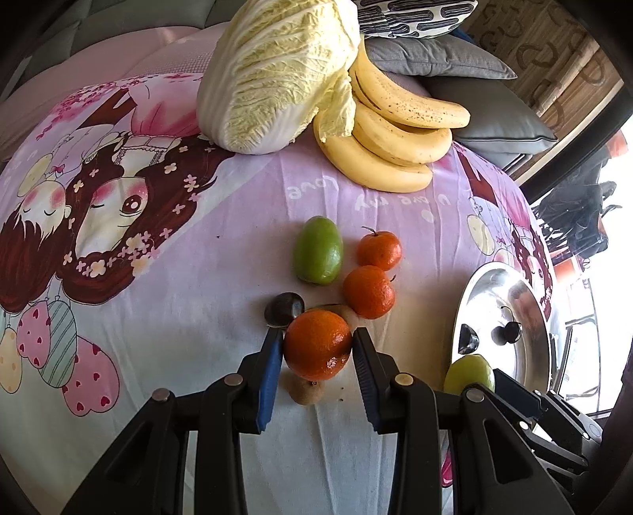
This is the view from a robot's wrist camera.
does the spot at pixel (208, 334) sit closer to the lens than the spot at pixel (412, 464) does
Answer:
no
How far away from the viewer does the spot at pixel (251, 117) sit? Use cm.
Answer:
15.5 centimeters
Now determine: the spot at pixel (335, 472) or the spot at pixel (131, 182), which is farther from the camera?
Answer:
the spot at pixel (131, 182)
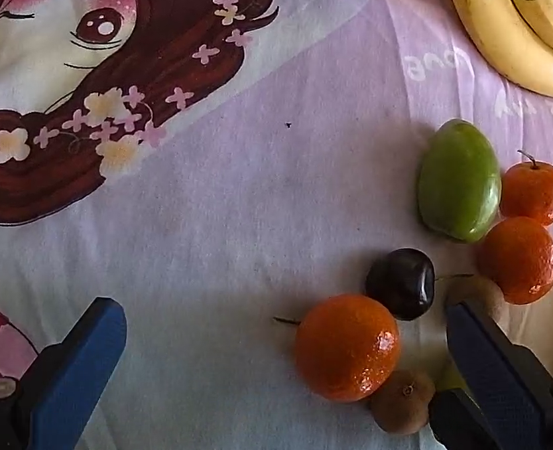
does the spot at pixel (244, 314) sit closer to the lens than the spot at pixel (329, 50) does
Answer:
yes
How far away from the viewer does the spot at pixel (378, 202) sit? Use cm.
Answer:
16.3 centimeters
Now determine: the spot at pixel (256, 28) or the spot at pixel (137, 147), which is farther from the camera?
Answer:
the spot at pixel (256, 28)
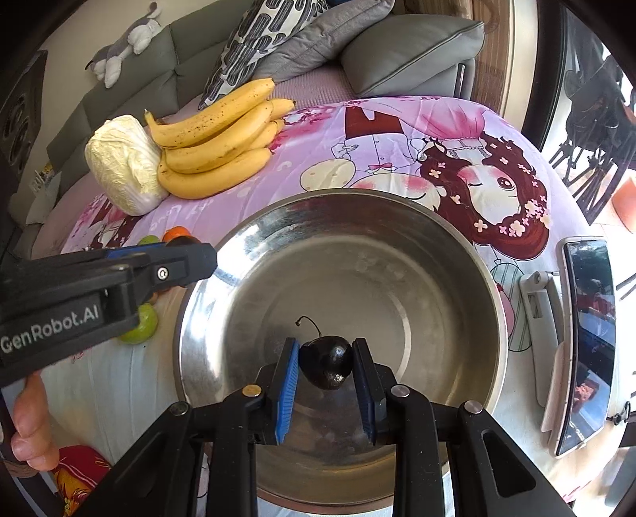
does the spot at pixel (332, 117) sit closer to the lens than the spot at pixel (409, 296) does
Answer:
no
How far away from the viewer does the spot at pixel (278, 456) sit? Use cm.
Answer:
13.4 centimeters
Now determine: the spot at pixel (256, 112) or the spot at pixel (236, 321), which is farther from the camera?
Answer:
the spot at pixel (256, 112)
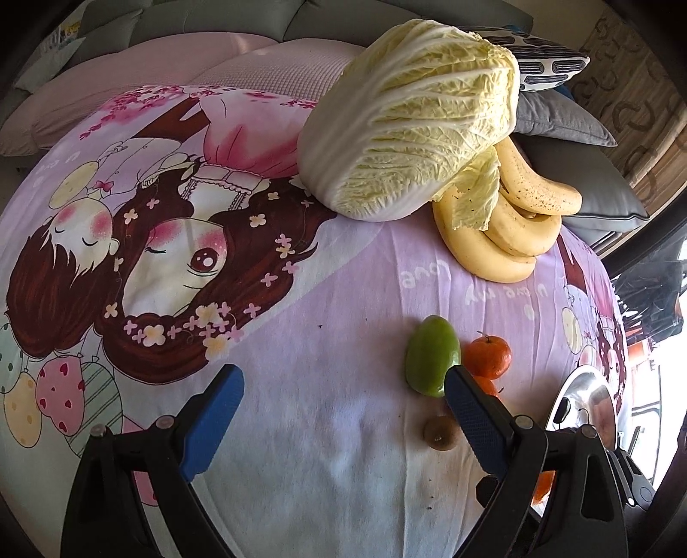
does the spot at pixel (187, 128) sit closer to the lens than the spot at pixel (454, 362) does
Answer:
no
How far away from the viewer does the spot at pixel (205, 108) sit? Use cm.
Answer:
23.1 centimeters
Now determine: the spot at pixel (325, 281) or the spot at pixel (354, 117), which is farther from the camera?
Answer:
the spot at pixel (325, 281)
